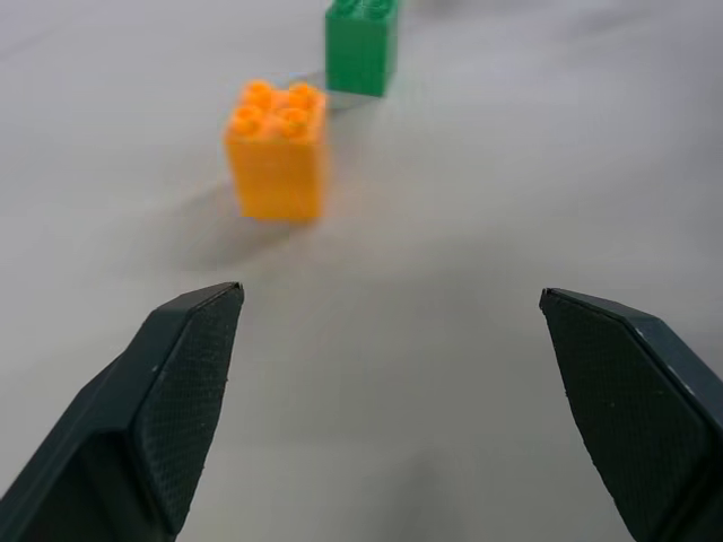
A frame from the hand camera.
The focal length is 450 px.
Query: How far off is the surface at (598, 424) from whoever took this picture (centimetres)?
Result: Approximately 7.8 cm.
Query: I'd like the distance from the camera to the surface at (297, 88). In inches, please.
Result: Approximately 6.8 in.
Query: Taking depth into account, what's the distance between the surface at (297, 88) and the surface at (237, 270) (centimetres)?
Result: Approximately 7.5 cm.
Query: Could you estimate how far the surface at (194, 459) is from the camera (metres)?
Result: Approximately 0.072 m.
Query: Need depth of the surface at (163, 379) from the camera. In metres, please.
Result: Approximately 0.063 m.
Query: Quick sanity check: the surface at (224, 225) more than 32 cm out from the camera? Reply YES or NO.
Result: NO.
